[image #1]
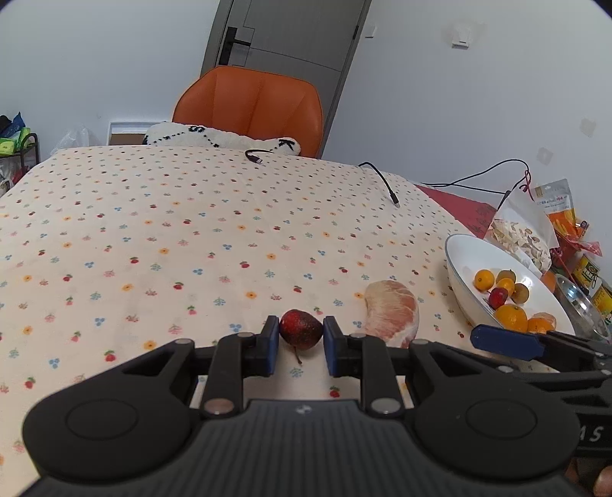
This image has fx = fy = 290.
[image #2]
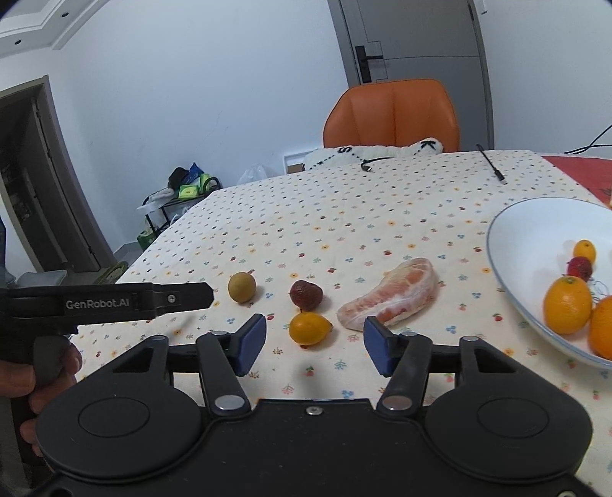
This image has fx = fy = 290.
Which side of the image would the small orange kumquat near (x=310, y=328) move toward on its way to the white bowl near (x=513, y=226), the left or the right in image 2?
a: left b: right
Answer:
b
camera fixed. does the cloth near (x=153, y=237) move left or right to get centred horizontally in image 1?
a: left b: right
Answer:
b
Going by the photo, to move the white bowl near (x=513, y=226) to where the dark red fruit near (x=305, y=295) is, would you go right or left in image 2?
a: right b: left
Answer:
b
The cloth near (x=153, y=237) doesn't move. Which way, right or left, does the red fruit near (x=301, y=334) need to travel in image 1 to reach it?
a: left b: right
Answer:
a
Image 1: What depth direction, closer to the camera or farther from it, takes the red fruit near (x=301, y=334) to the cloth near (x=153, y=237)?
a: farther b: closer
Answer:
a
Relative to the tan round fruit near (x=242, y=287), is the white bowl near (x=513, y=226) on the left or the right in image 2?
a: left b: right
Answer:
b
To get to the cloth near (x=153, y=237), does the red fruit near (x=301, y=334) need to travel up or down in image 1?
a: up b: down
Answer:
a
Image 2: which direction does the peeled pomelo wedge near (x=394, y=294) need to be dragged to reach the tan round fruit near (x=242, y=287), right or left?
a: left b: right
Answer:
a
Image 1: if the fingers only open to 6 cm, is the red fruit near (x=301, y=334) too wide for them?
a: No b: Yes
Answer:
a
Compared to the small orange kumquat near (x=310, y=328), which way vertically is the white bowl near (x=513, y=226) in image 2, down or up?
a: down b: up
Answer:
b
